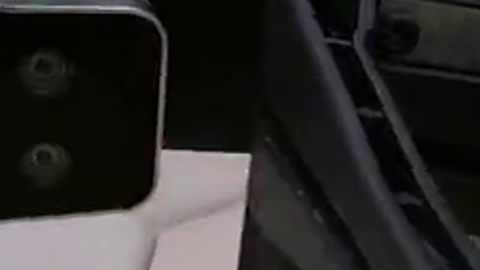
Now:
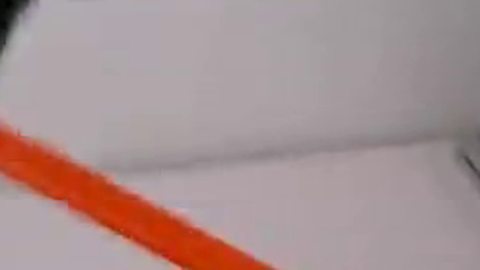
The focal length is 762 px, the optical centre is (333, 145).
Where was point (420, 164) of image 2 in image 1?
out of view
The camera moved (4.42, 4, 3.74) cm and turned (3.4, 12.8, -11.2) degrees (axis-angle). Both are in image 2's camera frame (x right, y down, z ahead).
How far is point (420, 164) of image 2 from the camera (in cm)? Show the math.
Same point in image 1: out of view, so can't triangulate
Depth ≈ 94.0 cm
